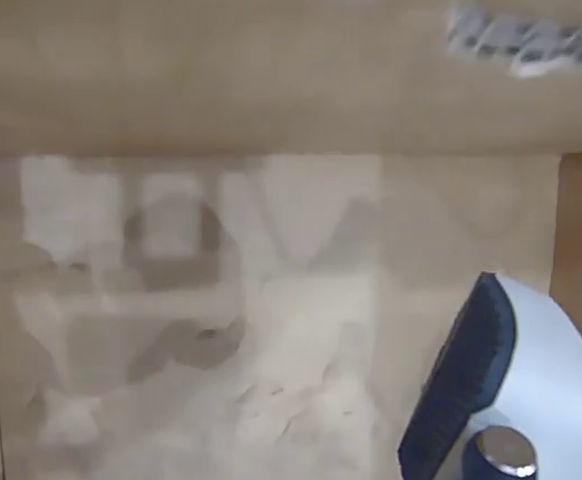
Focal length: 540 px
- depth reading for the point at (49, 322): 7 in
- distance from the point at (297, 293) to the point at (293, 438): 2 in
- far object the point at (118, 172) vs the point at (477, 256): the point at (477, 256)
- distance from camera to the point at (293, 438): 8 in
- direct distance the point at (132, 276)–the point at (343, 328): 3 in
